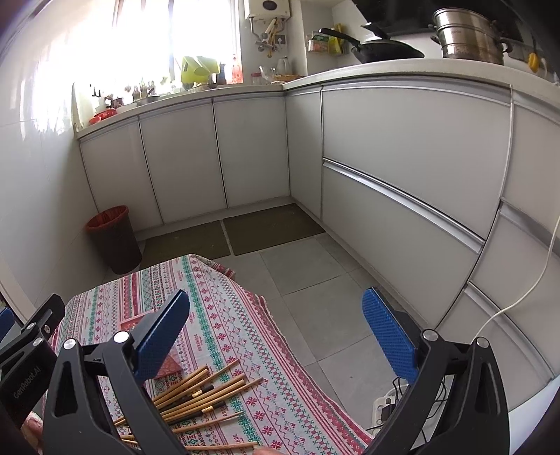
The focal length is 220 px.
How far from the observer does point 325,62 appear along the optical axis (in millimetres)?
1156

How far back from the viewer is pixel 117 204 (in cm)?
97.8

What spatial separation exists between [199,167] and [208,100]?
0.369 metres

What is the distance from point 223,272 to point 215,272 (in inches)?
3.35

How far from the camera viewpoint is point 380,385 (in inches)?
17.25

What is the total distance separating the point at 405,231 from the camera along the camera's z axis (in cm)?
54.5

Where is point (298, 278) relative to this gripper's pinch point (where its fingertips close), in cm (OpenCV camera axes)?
(8.8, 15.3, 72.2)

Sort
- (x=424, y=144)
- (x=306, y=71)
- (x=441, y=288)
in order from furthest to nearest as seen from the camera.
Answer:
1. (x=306, y=71)
2. (x=441, y=288)
3. (x=424, y=144)

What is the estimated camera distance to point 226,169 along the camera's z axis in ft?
3.735

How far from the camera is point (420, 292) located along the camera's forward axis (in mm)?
522

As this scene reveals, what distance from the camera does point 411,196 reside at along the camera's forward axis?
497mm

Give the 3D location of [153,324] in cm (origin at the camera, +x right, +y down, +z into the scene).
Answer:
(-5.2, 4.0, 7.5)

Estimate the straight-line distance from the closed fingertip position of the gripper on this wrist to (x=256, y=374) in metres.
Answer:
0.264

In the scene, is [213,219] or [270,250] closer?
[270,250]

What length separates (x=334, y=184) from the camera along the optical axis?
859mm

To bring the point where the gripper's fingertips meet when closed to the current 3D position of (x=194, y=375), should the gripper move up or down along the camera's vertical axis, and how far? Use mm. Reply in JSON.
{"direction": "down", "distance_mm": 208}

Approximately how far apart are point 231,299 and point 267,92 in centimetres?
105.2

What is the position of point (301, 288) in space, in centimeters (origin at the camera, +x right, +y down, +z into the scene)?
(9.7, 21.9, 80.2)

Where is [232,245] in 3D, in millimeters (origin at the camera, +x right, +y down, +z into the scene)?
(-225, 72, 1082)

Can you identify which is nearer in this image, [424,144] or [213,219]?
[424,144]

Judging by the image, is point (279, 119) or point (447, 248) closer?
point (447, 248)

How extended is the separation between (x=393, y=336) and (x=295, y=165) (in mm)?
1171

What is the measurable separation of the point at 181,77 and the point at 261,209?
1.060 meters

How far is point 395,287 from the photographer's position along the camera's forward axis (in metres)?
0.632

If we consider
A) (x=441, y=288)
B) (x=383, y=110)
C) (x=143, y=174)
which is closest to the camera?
(x=441, y=288)

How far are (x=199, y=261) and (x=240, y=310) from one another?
0.734 feet

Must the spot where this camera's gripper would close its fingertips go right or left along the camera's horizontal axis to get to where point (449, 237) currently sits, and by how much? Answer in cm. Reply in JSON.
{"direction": "right", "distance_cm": 41.6}
